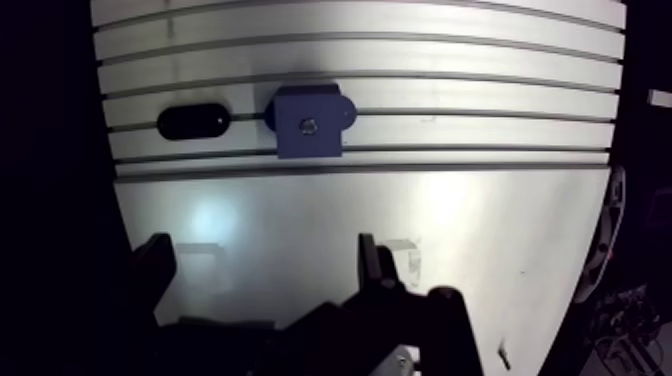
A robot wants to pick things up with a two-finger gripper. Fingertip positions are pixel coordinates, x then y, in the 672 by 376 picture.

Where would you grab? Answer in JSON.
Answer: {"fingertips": [[271, 121], [346, 119]]}

